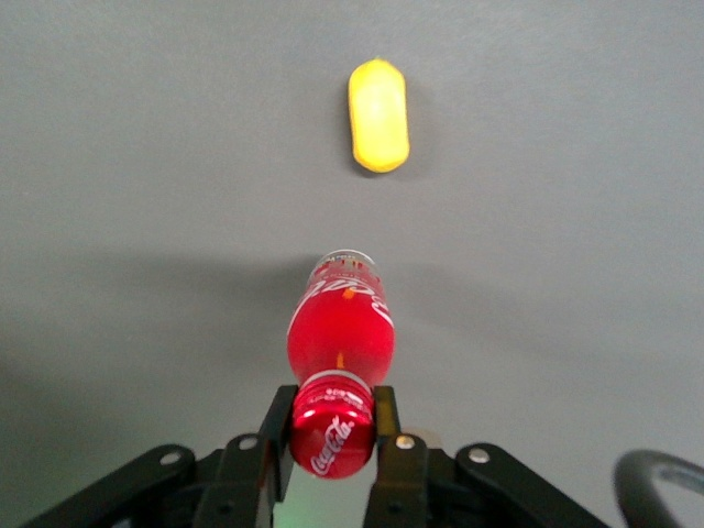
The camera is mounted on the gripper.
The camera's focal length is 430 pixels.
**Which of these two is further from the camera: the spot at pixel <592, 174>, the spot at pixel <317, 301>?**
the spot at pixel <592, 174>

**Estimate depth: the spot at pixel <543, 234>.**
38.7 centimetres

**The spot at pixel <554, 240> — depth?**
38.9 centimetres

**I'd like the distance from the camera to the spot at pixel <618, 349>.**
42.3 centimetres

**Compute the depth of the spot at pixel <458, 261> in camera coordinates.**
39.2 centimetres

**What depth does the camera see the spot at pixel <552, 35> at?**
34.1 centimetres

